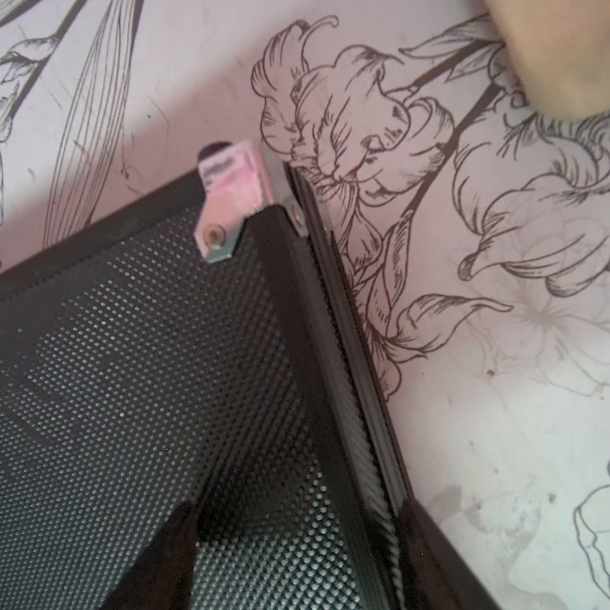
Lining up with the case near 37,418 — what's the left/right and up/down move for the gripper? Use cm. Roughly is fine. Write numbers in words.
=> Eight centimetres to the left, one centimetre up.
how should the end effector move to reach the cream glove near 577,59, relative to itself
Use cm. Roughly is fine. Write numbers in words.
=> Eight centimetres to the right, ten centimetres up, six centimetres forward.
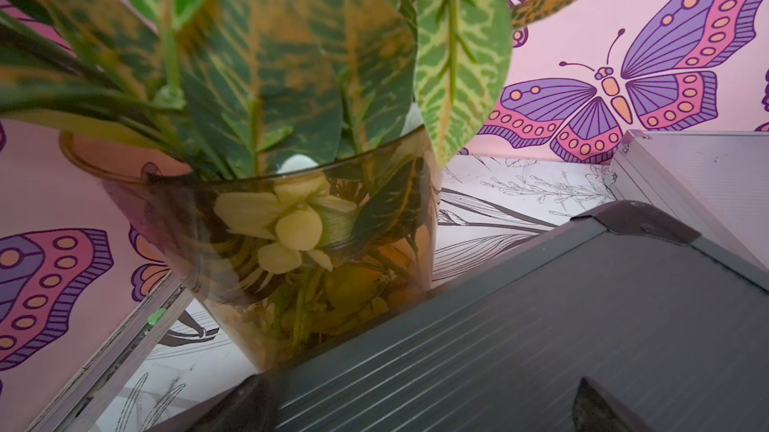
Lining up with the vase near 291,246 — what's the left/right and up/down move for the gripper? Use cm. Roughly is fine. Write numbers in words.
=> Five centimetres to the left, three centimetres up.
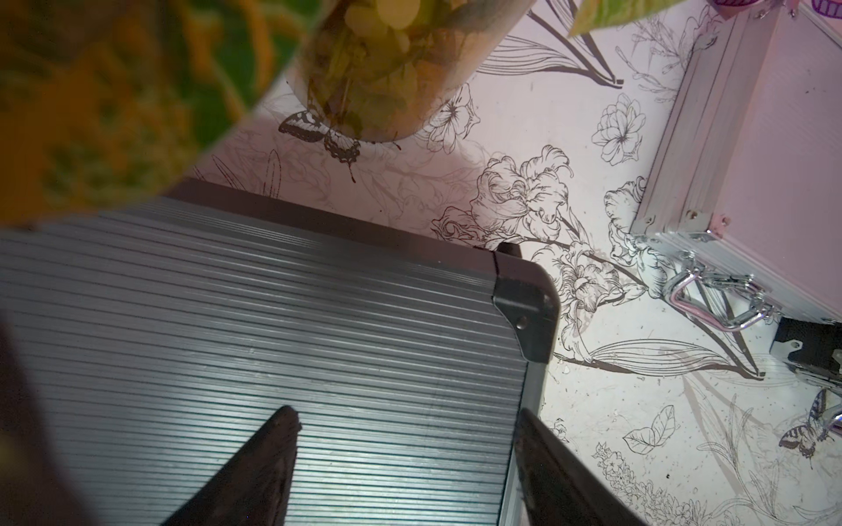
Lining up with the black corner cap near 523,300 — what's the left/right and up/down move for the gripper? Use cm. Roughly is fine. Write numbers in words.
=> Six centimetres to the right, zero centimetres up.
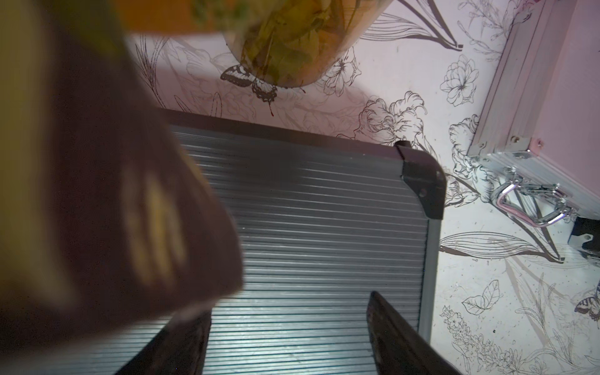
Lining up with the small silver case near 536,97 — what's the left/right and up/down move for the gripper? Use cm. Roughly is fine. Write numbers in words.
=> Twenty-eight centimetres to the right, six centimetres up.
